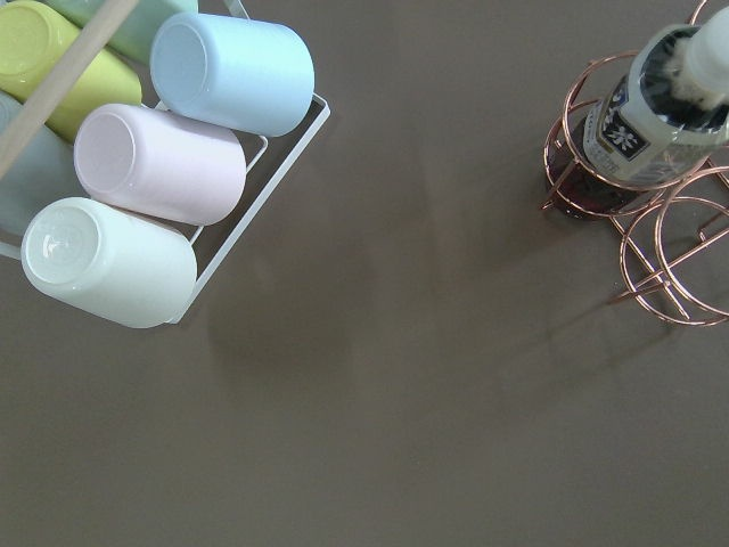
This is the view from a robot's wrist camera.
The surface at <411, 340> lies at roughly 42 cm from the camera.
The z-distance from the camera to the surface at <278, 121> is 36 cm.
The estimated depth of the surface at <541, 92> from the camera is 44 cm.
Along the camera's viewing axis, the surface at <42, 448> is 45 cm out.
